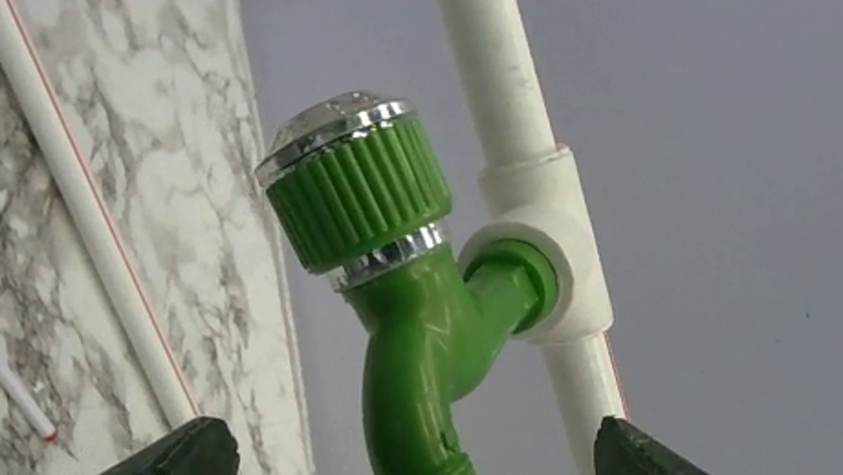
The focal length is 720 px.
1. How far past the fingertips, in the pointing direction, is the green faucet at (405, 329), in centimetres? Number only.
1.6
